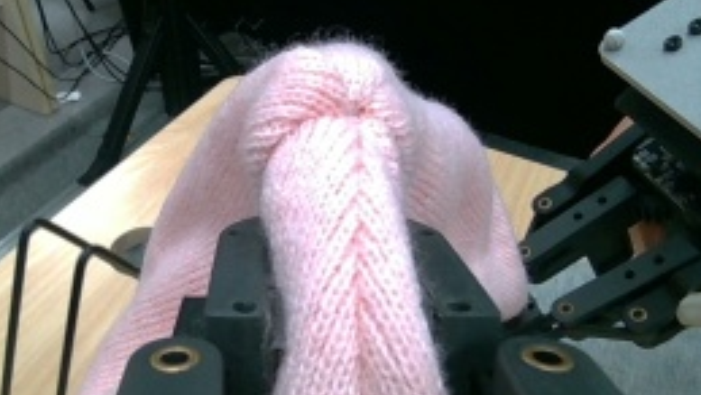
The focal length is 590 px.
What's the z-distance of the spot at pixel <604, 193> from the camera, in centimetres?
23.4cm
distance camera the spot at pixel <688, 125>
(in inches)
6.6in
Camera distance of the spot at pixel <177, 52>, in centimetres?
133.9cm
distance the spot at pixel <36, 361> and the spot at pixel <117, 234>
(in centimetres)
11.7cm
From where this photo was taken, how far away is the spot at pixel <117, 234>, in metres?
0.425m
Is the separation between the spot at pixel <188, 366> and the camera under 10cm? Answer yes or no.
yes
